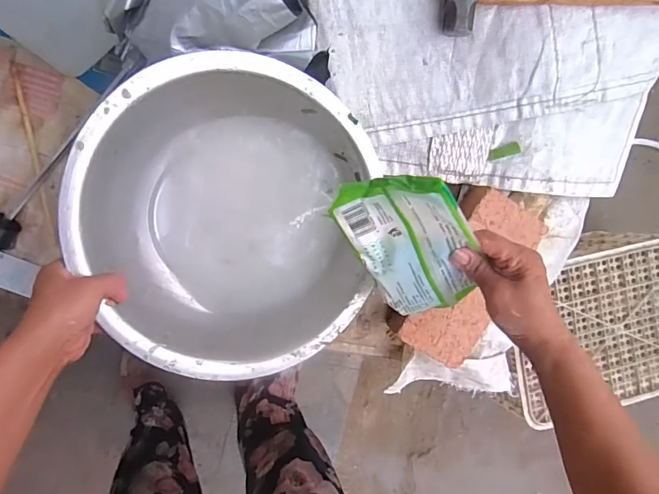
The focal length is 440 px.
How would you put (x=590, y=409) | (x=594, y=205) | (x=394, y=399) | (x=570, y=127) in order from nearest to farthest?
(x=590, y=409)
(x=570, y=127)
(x=394, y=399)
(x=594, y=205)

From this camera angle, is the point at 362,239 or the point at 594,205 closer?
the point at 362,239

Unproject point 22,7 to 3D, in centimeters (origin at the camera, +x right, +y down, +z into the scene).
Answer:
(-27.9, -21.7, 40.3)

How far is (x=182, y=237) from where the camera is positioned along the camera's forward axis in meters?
0.53

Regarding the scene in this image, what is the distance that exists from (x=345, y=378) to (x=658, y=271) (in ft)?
3.01

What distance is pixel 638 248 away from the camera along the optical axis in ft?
3.94

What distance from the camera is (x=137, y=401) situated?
1059mm

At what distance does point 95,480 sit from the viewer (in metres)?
1.14

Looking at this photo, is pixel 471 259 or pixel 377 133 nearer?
pixel 471 259

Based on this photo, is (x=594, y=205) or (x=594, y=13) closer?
(x=594, y=13)

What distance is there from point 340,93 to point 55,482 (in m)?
1.22

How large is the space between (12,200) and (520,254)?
0.57 m

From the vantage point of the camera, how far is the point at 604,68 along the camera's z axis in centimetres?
57.1

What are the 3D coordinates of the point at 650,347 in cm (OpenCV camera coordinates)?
(88.6, 27.7, 122.2)

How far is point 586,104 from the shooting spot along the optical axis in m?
0.58

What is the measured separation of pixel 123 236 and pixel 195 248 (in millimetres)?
82

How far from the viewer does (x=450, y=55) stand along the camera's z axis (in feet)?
1.94

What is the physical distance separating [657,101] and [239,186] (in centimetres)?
174.8

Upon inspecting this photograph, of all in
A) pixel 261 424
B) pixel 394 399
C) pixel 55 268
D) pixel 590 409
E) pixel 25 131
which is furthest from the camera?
pixel 394 399

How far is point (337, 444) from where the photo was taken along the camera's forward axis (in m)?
1.23

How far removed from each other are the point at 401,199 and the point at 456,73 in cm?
31.0

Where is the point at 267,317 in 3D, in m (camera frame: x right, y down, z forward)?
(-0.076, 0.086, 0.541)

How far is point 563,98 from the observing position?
0.58m
